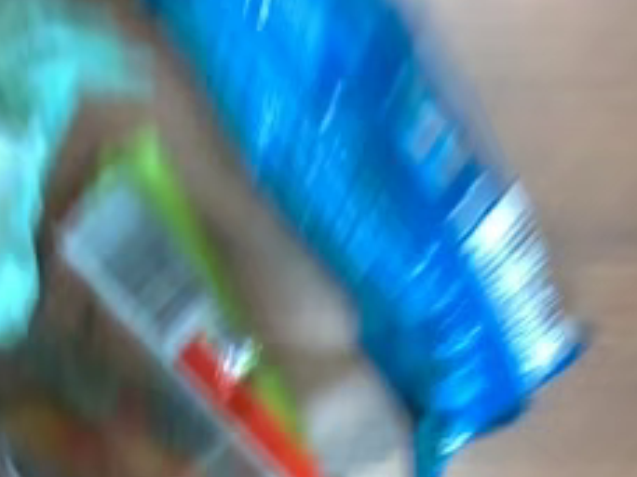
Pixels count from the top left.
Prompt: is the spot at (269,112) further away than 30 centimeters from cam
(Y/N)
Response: N.

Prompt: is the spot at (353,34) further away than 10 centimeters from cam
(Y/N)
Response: Y.

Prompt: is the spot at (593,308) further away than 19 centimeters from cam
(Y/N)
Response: Y.

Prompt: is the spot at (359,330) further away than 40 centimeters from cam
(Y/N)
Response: N.

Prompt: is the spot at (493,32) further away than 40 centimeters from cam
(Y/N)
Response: N.

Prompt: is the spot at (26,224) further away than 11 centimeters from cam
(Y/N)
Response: Y.

